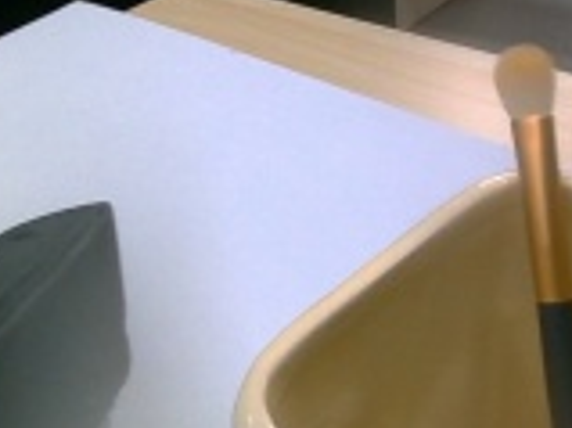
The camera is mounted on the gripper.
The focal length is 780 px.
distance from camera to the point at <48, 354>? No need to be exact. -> 8 cm.
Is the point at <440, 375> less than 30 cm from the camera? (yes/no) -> Yes.
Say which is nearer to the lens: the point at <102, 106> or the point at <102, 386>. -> The point at <102, 386>.
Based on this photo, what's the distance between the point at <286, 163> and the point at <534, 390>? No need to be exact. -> 22 cm.
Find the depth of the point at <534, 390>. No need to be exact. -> 17 cm.
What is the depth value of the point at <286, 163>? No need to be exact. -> 38 cm.
